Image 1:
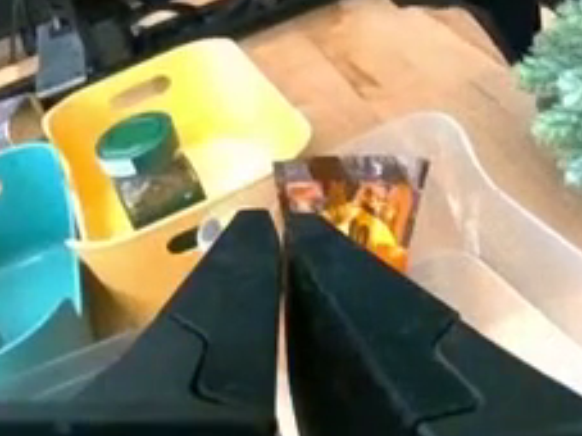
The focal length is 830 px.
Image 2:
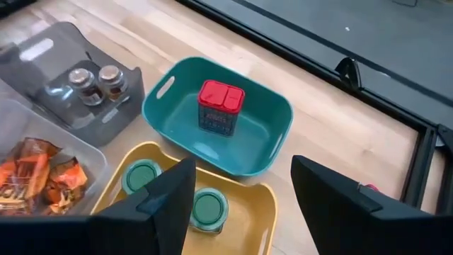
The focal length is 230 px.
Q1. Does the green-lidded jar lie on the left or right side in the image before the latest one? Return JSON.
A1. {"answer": "left"}

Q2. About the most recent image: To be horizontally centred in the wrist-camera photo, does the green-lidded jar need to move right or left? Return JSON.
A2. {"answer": "right"}

